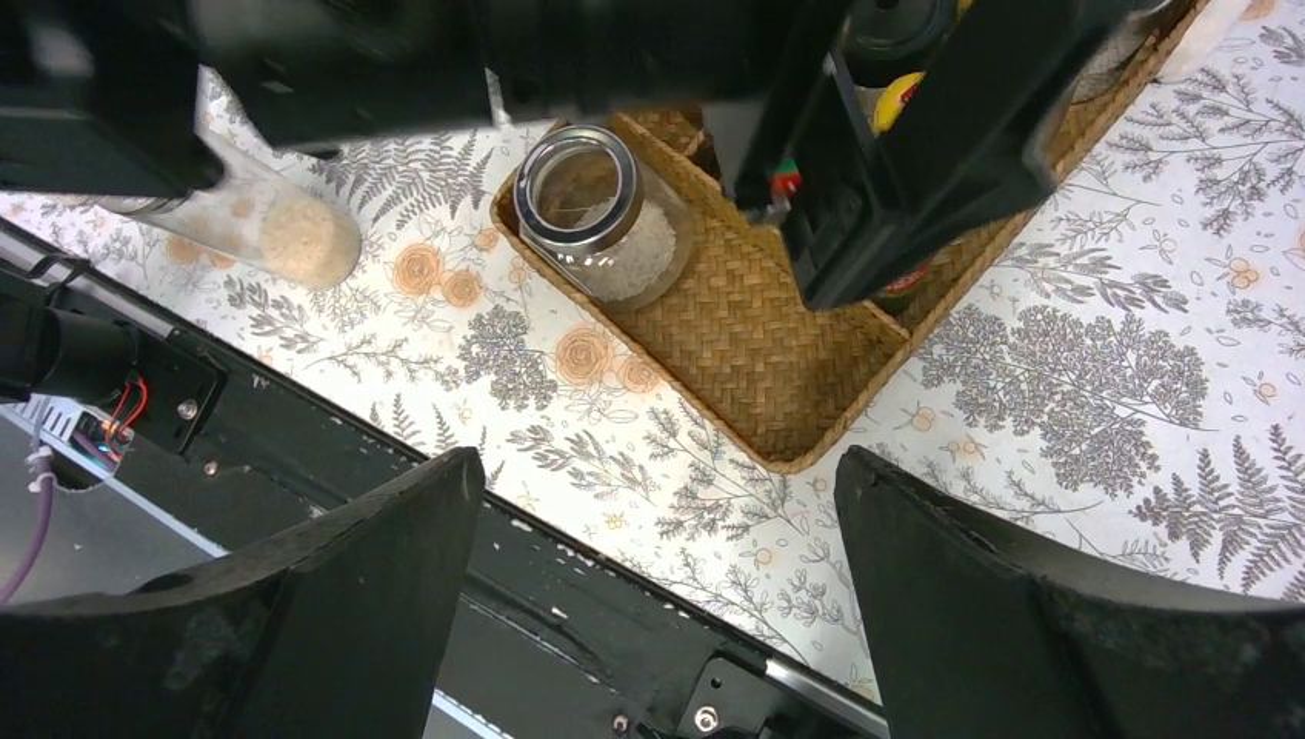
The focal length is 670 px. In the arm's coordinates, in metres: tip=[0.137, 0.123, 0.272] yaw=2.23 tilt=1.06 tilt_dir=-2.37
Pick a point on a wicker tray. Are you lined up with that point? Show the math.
Wicker tray: pixel (780, 368)
Where the gripper would land if lowered vertically: (752, 482)
Error right in the image: about 0.020 m
Error up in the image: about 0.070 m
Image right, in the arm's axes = (cos(yaw), sin(yaw)) = (cos(2.23), sin(2.23)) = (-0.612, 0.790)
Image up, in the arm's axes = (-sin(yaw), cos(yaw)) = (-0.790, -0.612)
Move = error right * image right + error up * image up = 0.020 * (-0.612, 0.790) + 0.070 * (-0.790, -0.612) = (-0.068, -0.027) m
New position = tip + move = (0.137, 0.123) + (-0.068, -0.027) = (0.069, 0.096) m
Length of the move = sqrt((-0.068)^2 + (-0.027)^2) = 0.073 m
Lined up (within 0.02 m)? 0.073 >= 0.02, so no
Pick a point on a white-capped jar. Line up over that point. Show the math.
White-capped jar: pixel (605, 216)
Where the gripper would land if lowered vertically: (752, 482)
Error right in the image: about -0.061 m
Error up in the image: about 0.133 m
Image right, in the arm's axes = (cos(yaw), sin(yaw)) = (cos(2.23), sin(2.23)) = (-0.612, 0.790)
Image up, in the arm's axes = (-sin(yaw), cos(yaw)) = (-0.790, -0.612)
Move = error right * image right + error up * image up = -0.061 * (-0.612, 0.790) + 0.133 * (-0.790, -0.612) = (-0.068, -0.130) m
New position = tip + move = (0.137, 0.123) + (-0.068, -0.130) = (0.069, -0.007) m
Length of the move = sqrt((-0.068)^2 + (-0.130)^2) = 0.147 m
Already lined up (within 0.02 m)? 0.147 >= 0.02, so no
